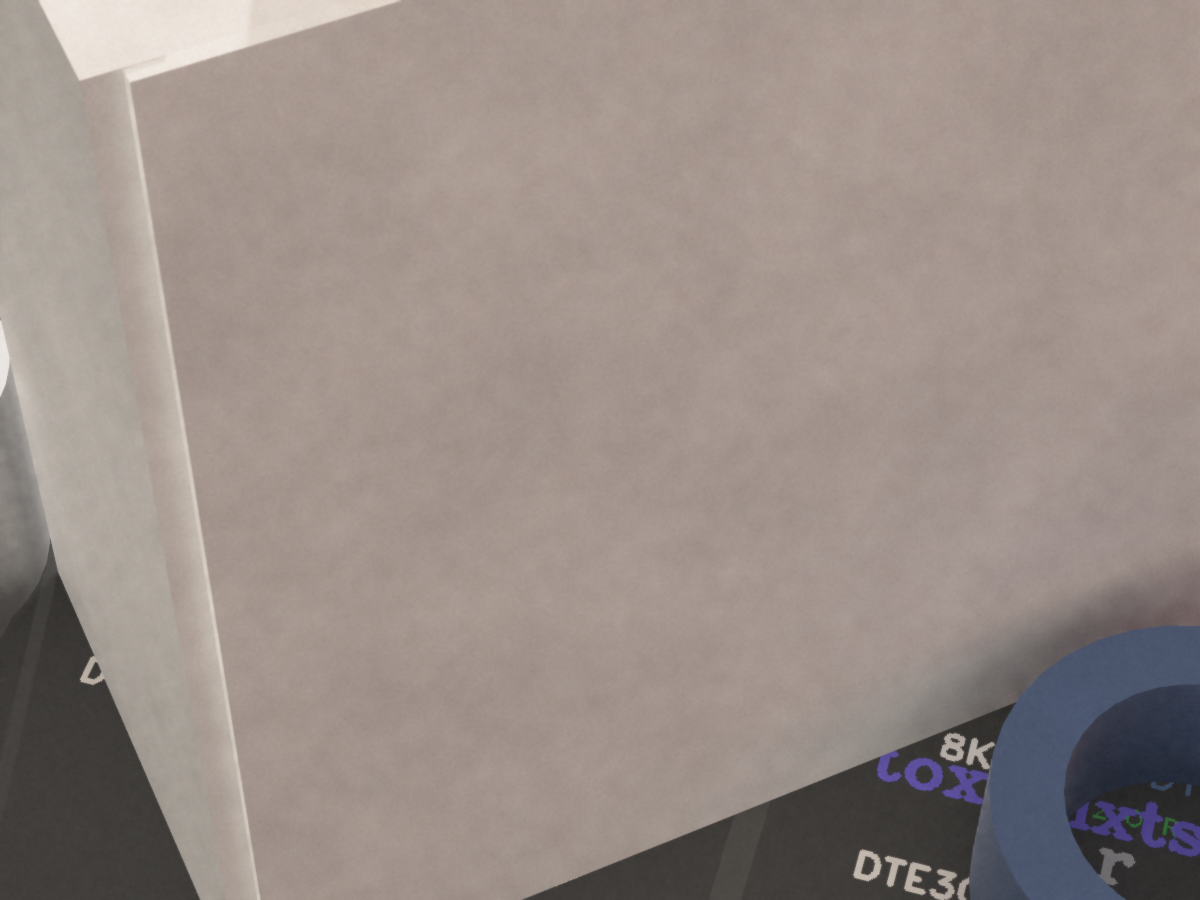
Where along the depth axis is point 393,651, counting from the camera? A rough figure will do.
67 centimeters.
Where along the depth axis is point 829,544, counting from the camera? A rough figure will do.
71 centimeters.
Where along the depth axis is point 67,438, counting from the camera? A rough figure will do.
71 centimeters.
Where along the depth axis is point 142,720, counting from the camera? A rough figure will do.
76 centimeters.
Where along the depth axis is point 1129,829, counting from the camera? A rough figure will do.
79 centimeters.
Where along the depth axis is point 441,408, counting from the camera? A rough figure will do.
61 centimeters.
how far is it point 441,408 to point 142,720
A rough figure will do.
20 centimeters.
